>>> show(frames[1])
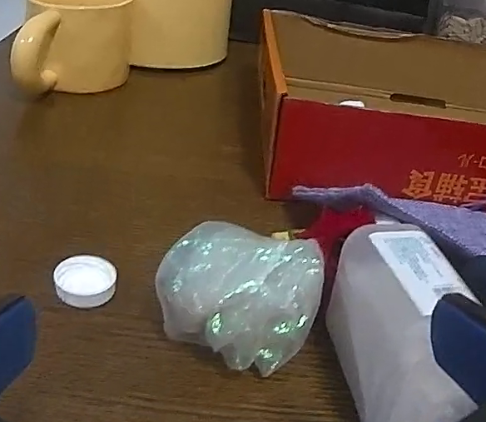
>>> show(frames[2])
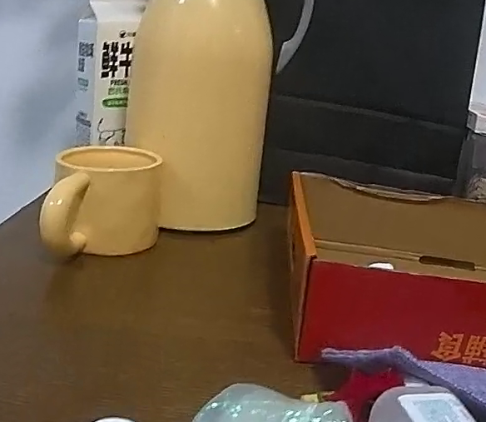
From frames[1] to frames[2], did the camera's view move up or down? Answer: Up
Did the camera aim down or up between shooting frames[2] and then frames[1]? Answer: Down
